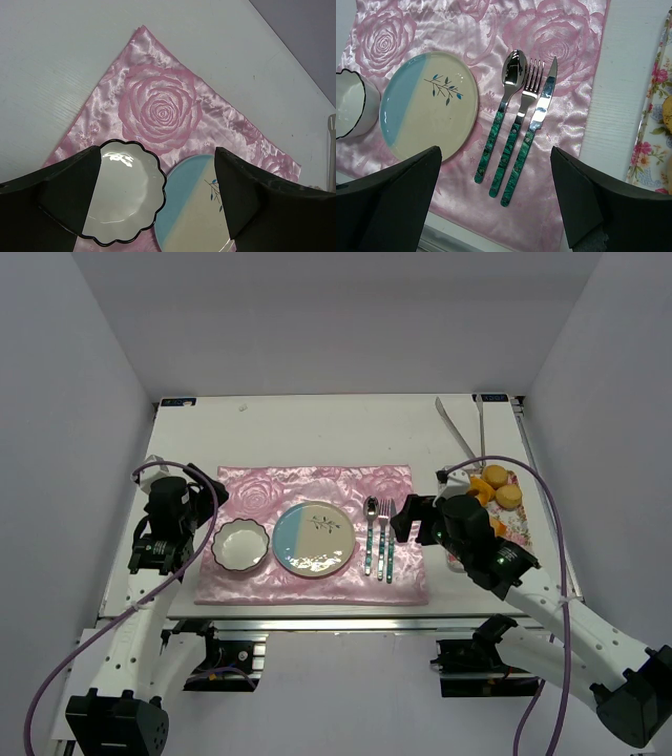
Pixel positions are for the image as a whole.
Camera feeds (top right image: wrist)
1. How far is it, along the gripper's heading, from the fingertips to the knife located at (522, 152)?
Approximately 3.3 inches.
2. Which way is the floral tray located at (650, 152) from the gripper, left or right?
Right.
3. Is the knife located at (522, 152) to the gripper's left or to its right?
Right.
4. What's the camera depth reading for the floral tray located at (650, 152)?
Approximately 10.0 inches.
